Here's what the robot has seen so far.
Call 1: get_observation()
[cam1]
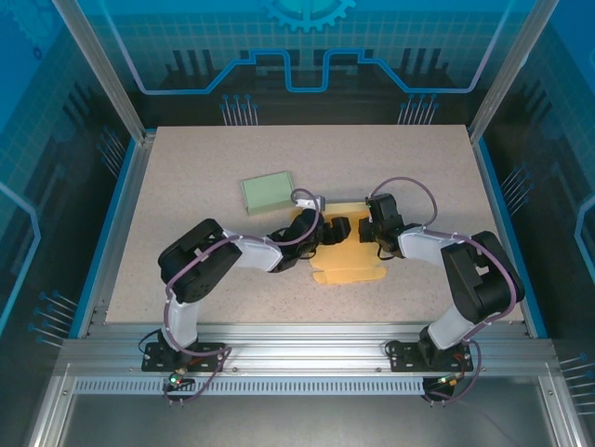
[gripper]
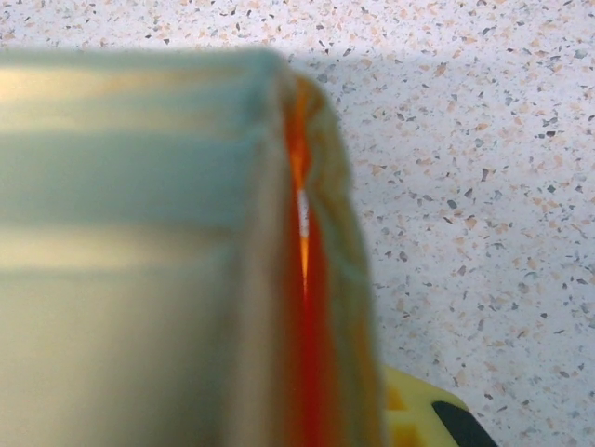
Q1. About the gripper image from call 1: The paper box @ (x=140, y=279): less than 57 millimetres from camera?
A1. No.

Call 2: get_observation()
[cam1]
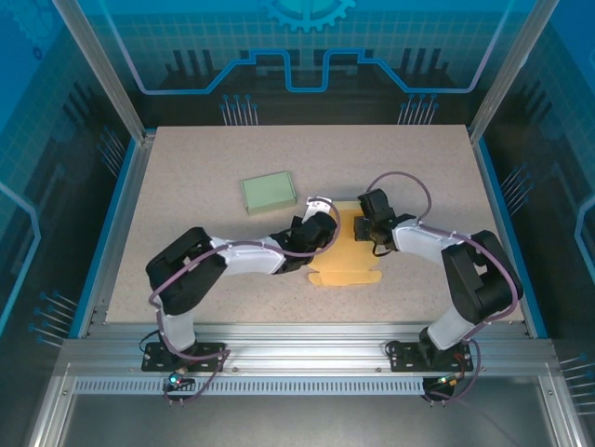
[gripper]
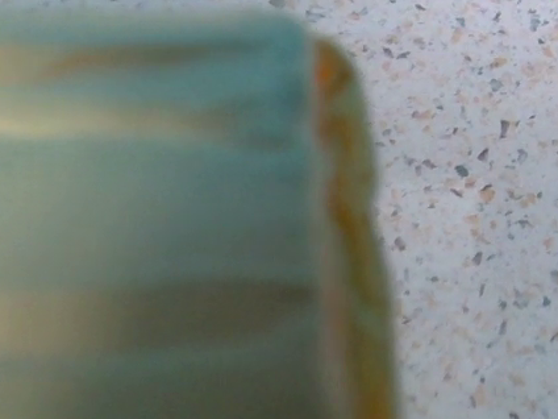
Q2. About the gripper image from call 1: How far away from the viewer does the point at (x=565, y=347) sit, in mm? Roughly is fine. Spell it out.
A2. One hundred nine millimetres.

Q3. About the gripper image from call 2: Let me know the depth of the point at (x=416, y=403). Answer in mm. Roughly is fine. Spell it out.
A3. One hundred twenty-three millimetres.

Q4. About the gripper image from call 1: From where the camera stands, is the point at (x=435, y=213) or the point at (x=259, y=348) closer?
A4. The point at (x=259, y=348).

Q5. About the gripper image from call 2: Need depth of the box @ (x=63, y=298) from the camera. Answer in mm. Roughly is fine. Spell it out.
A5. One hundred eleven millimetres.

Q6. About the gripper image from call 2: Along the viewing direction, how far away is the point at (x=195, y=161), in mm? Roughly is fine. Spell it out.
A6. One hundred twenty-seven millimetres.

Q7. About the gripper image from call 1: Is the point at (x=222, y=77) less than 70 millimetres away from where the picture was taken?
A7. No.

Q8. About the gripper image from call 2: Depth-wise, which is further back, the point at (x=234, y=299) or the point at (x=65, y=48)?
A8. The point at (x=65, y=48).

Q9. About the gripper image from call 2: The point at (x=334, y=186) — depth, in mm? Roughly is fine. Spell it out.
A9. One hundred thirty-one millimetres.

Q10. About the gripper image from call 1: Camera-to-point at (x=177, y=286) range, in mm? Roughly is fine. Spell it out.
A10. One hundred seven millimetres.

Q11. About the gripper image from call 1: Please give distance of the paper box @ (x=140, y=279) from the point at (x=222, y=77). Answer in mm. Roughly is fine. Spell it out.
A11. Seventy-seven millimetres.

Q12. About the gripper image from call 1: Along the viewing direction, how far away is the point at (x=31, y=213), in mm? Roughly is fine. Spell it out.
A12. One hundred seventeen millimetres.

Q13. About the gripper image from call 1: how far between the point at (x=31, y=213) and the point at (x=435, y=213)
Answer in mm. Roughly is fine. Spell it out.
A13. One hundred thirty-three millimetres.

